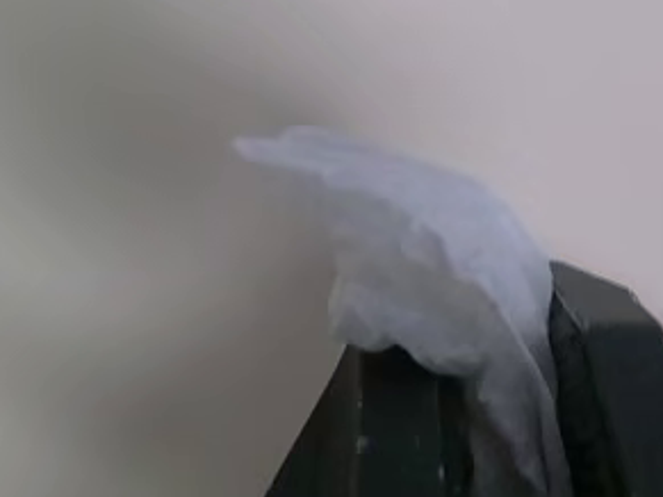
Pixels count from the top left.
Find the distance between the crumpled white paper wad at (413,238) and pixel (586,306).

1.5 cm

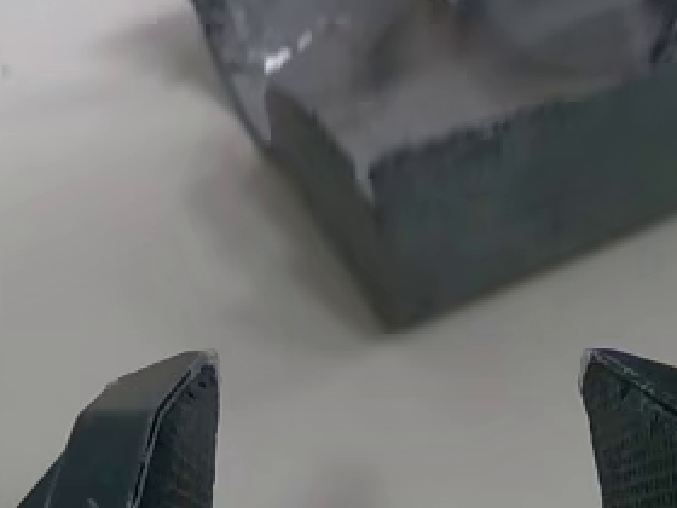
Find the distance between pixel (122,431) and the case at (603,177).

12.6 cm

